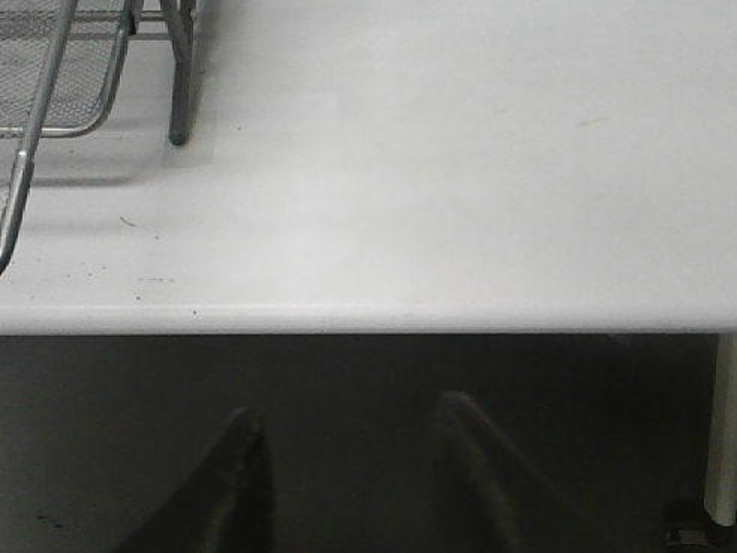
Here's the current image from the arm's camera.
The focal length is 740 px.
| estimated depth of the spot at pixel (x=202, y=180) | 43.1 centimeters |
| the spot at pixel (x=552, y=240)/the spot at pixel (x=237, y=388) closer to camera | The spot at pixel (x=552, y=240) |
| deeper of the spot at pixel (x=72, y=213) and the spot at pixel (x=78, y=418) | The spot at pixel (x=78, y=418) |
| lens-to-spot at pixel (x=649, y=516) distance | 94.1 centimeters |
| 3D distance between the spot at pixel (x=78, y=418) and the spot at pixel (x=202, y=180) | 69.9 centimeters |
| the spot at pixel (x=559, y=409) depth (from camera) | 98.7 centimeters |
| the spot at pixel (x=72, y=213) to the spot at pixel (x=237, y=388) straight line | 54.6 centimeters |
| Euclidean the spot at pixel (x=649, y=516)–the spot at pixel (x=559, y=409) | 16.1 centimeters |
